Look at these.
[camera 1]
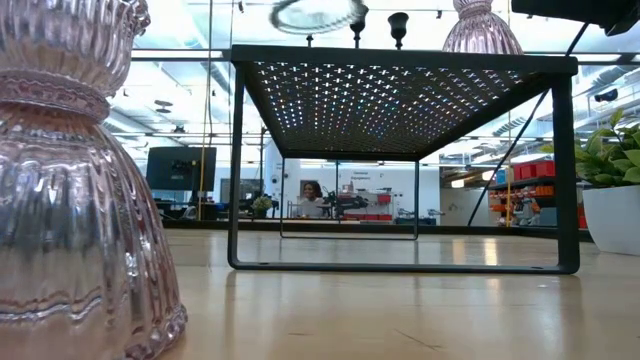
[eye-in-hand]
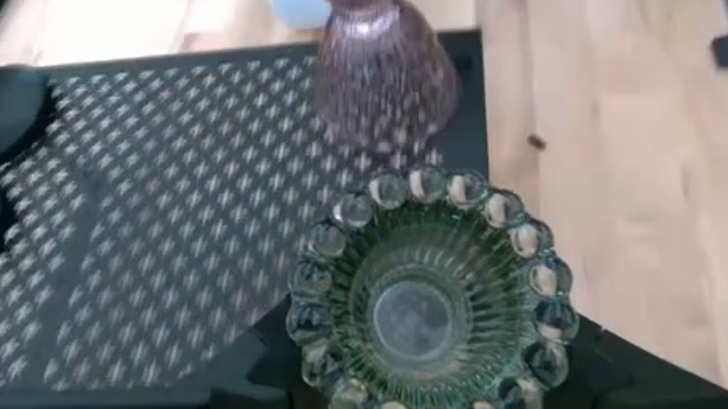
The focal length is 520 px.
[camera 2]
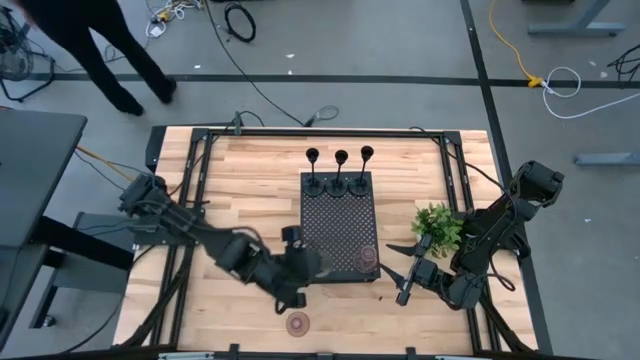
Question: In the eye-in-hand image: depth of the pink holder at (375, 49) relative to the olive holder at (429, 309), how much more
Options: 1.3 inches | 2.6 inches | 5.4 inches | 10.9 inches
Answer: 5.4 inches

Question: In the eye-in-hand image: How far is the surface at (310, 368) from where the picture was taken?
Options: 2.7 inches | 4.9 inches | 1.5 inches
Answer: 2.7 inches

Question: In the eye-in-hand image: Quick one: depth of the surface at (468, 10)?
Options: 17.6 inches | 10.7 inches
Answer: 17.6 inches

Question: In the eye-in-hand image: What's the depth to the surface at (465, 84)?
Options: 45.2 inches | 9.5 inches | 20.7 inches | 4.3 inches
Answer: 9.5 inches

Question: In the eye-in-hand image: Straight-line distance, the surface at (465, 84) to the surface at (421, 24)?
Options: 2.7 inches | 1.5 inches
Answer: 1.5 inches

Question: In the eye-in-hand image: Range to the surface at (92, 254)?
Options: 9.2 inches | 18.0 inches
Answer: 9.2 inches

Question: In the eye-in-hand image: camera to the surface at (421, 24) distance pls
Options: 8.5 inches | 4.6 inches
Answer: 8.5 inches

